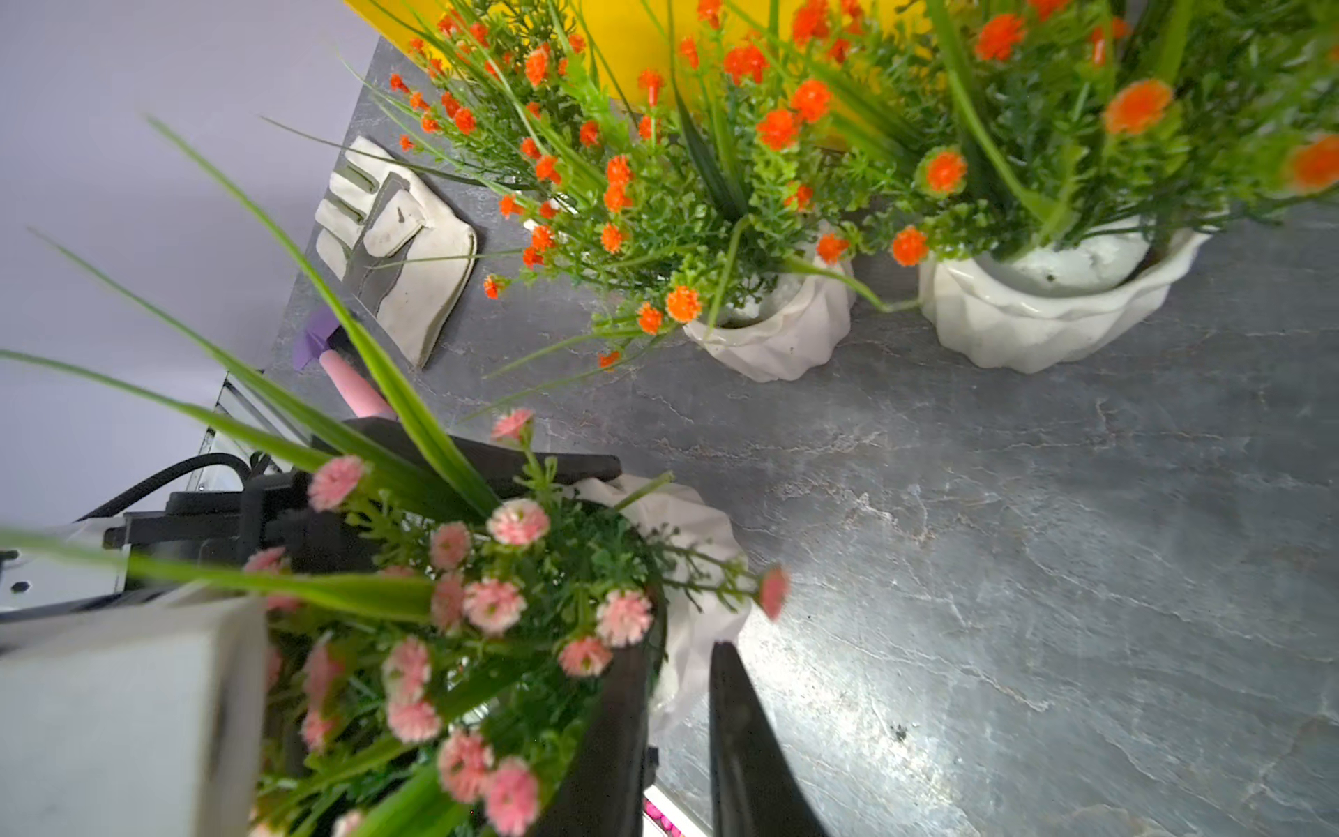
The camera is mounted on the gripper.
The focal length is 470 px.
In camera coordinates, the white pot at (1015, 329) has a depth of 18.1 cm.
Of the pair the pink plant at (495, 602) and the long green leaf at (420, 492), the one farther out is the long green leaf.
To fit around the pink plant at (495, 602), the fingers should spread 1.2 cm.
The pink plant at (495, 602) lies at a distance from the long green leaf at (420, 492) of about 3.7 cm.
